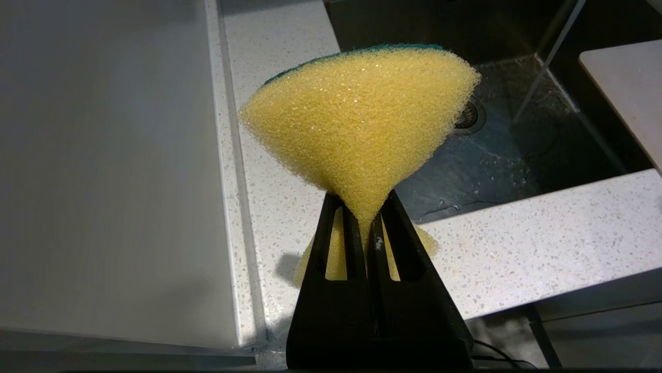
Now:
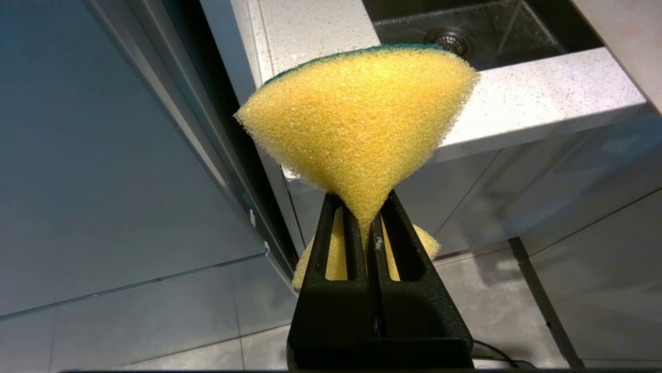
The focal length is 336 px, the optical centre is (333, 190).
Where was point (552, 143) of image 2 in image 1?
hidden
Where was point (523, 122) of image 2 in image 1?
[558, 283]
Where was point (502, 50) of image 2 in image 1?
[519, 120]
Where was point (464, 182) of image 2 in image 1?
hidden
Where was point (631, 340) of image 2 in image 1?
out of view
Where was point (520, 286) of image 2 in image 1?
[532, 351]
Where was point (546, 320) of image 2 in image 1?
out of view
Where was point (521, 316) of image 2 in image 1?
out of view
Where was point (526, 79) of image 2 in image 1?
[560, 217]
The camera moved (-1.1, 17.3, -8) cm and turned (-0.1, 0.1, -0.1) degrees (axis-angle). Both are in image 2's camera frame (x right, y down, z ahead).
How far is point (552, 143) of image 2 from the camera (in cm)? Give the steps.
Match in image 1: hidden, so can't triangulate
Depth by eye: about 47.4 cm
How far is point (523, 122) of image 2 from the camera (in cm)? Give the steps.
Match in image 1: (558, 283)
Lens distortion: small
Corrected for the turn = (558, 283) rotated by (0.1, -0.1, 0.1) degrees = (557, 283)
Shift in y = 283 - 122 = 161 px
Pixels from centre = 283 - 190 = 93 px
Depth = (focal length * move down - pixels from centre * move ahead) / shift = (336 * 17.3 - 93 * (-8)) / 161 = (5812.8 - (-744)) / 161 = 6556.8 / 161 = 40.7 cm
